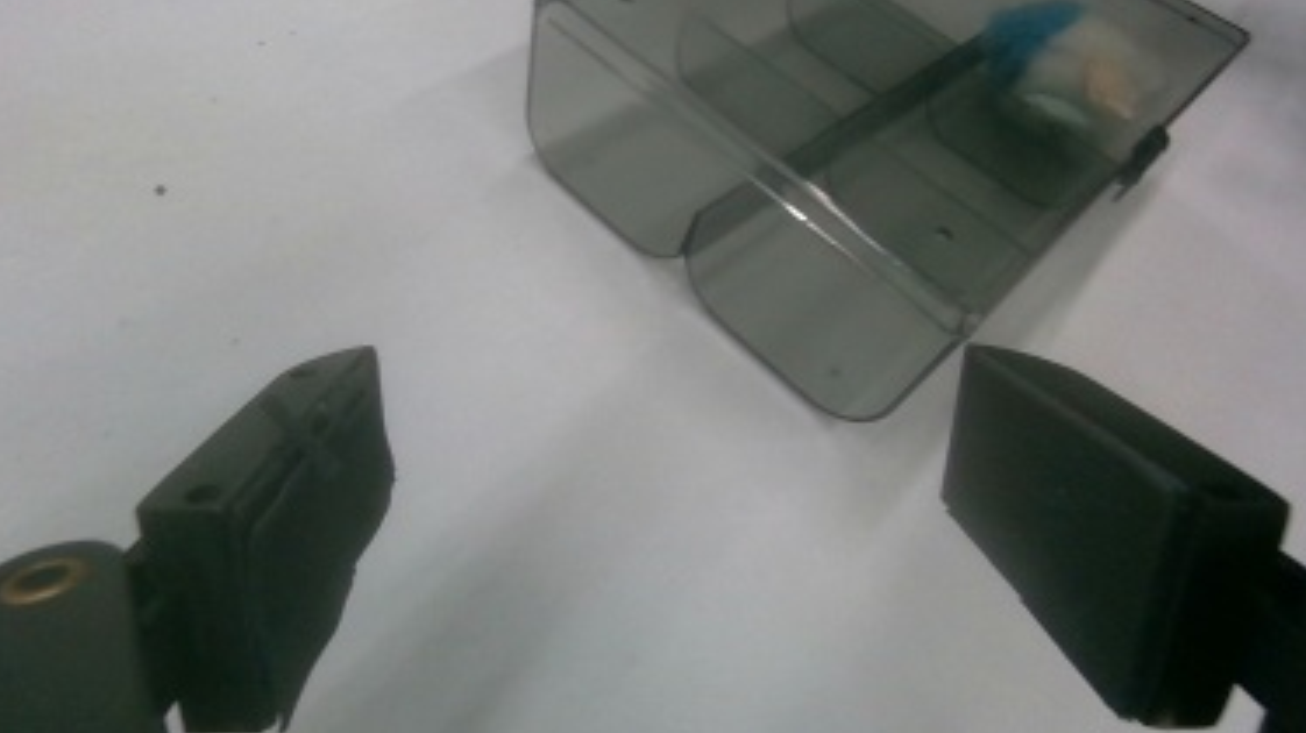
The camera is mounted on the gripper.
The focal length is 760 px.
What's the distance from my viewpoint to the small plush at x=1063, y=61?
213 millimeters.

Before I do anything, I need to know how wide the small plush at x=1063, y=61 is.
34 millimeters.

